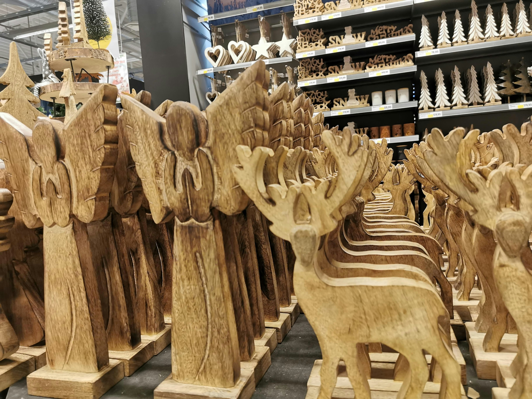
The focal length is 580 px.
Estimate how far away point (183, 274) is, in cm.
109.5
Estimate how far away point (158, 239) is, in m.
1.318
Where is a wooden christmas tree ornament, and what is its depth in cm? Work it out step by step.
Position in the image: (424, 96)
Edge pixels: (422, 71), (426, 112)
Size in pixels = √((426 − 422)² + (112 − 71)²) = 41 px
True size ≈ 21.6 cm
Distance = focal length × true size ÷ size in pixels = 580 × 21.6 ÷ 41 = 305.6 cm
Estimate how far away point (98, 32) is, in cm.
202.0
